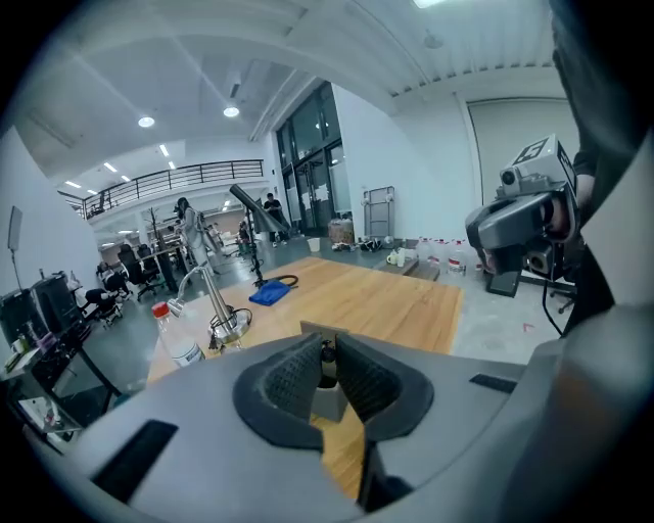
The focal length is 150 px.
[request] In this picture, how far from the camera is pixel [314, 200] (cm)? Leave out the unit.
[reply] 464.0
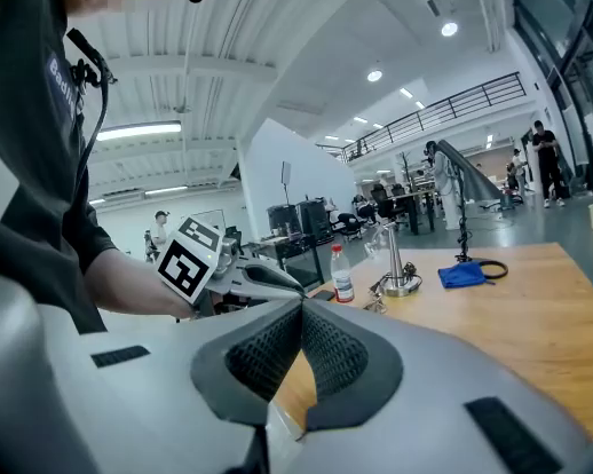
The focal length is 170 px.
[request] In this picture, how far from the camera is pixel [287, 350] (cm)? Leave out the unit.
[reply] 9.5
